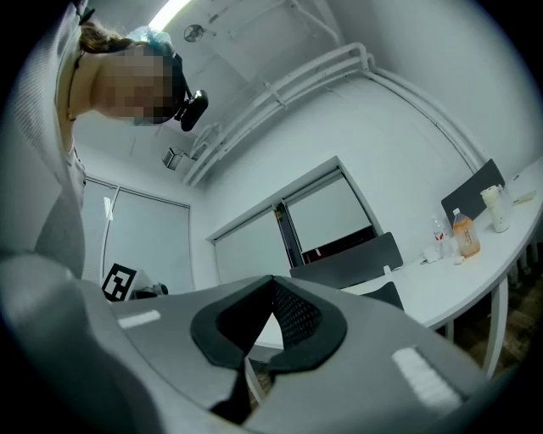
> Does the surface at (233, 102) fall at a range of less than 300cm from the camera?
Yes.
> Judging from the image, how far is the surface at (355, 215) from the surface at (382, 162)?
50cm.
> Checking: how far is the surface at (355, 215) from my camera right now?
101cm.
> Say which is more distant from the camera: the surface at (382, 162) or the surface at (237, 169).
The surface at (237, 169).
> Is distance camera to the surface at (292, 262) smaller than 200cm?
Yes.
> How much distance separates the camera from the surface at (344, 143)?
100cm.
